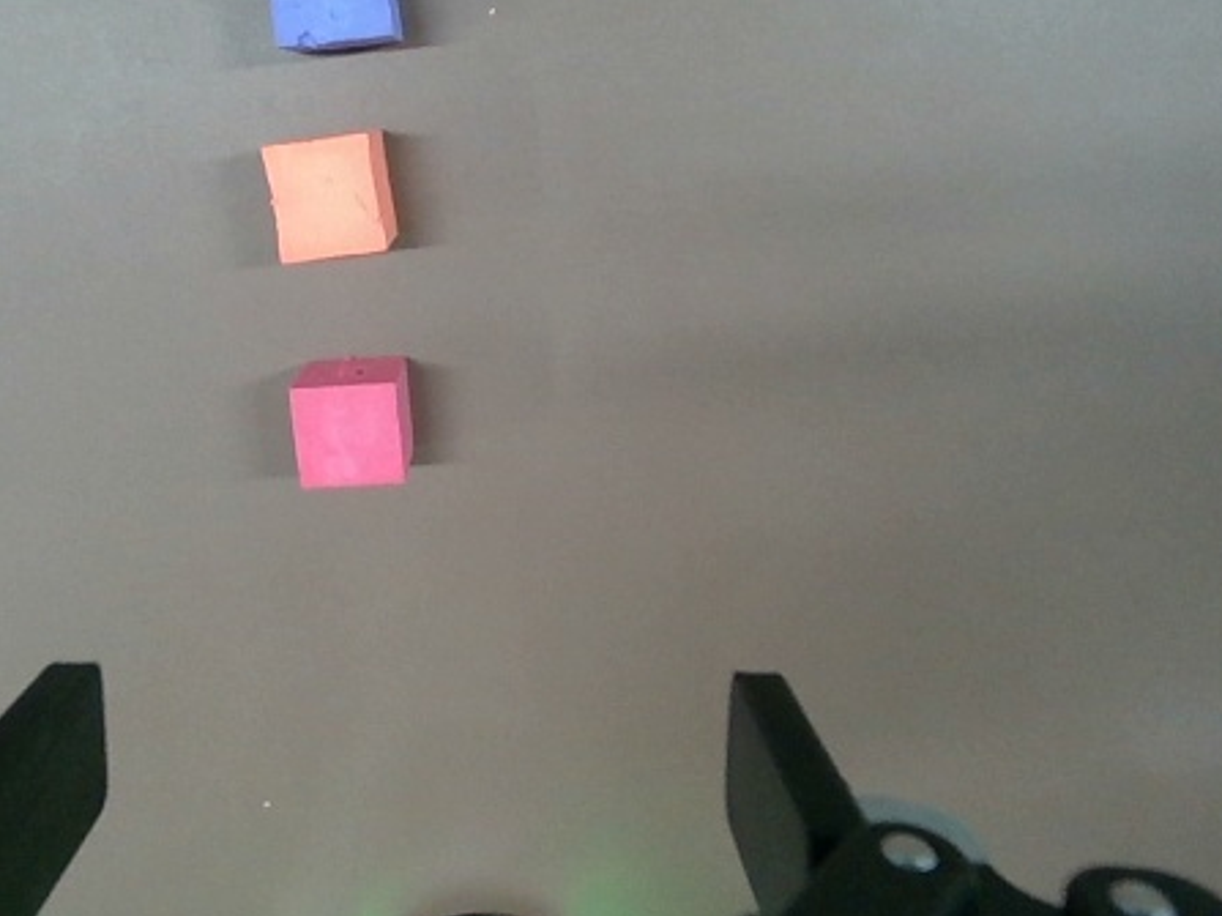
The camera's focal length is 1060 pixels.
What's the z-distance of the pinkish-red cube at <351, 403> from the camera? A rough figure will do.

0.59 m or so.

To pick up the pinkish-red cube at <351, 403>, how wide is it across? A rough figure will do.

I'd put it at 0.06 m.

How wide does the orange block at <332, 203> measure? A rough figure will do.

Around 0.06 m, I'd say.

